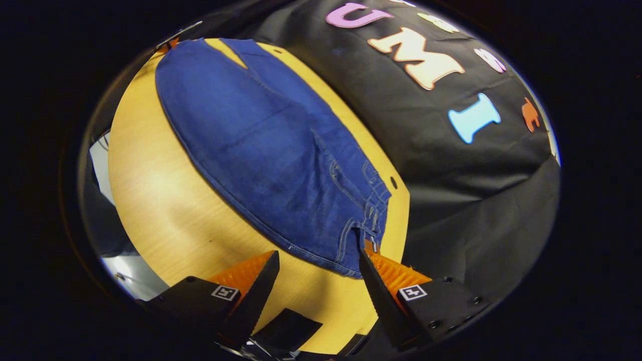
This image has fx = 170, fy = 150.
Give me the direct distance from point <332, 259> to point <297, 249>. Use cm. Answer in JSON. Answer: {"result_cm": 5.6}
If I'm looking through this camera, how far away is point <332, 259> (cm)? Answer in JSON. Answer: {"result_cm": 19.7}
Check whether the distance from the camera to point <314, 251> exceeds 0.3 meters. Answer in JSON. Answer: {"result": false}
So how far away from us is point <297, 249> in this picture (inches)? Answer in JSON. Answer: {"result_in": 6.9}
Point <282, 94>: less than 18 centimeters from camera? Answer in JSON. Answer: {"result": false}
